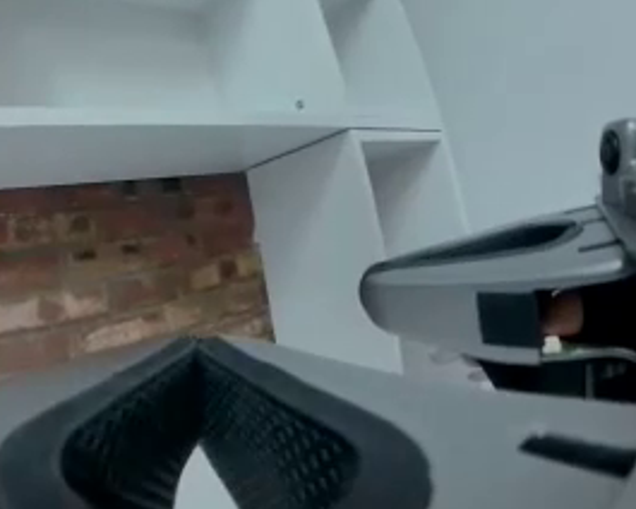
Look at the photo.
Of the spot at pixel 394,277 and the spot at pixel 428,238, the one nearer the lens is the spot at pixel 394,277.
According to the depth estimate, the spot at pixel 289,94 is 46 cm from the camera.
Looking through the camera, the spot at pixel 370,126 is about 48 cm away.
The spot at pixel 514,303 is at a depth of 12 cm.
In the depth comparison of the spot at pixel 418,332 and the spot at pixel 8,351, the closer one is the spot at pixel 418,332.
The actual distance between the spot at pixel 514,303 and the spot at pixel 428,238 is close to 60 cm.
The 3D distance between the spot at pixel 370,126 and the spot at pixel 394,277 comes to 38 cm.
